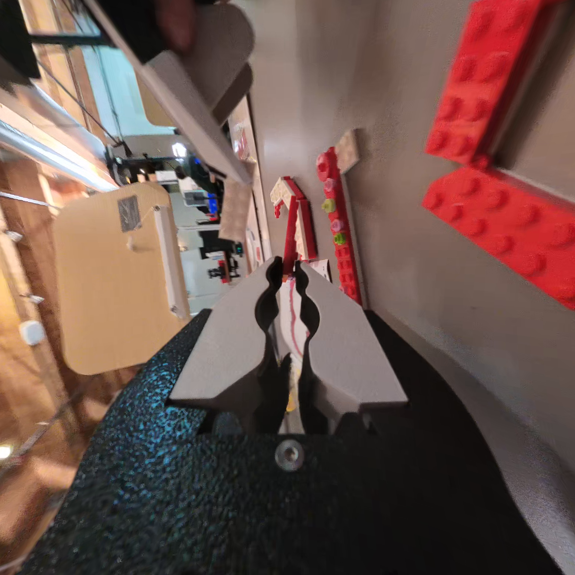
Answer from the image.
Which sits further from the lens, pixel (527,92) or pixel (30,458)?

pixel (30,458)

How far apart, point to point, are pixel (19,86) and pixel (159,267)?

4.10 metres

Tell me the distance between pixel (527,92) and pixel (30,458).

4.74 metres

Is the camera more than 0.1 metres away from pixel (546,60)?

no

